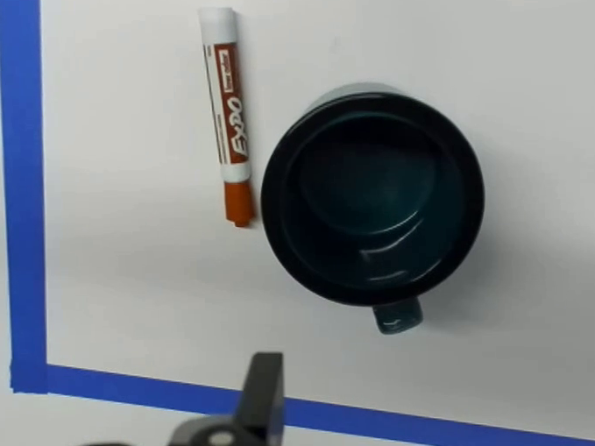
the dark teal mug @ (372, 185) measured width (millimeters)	105
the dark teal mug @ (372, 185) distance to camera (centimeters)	36
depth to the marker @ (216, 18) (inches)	14
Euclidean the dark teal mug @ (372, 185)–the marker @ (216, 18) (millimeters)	122
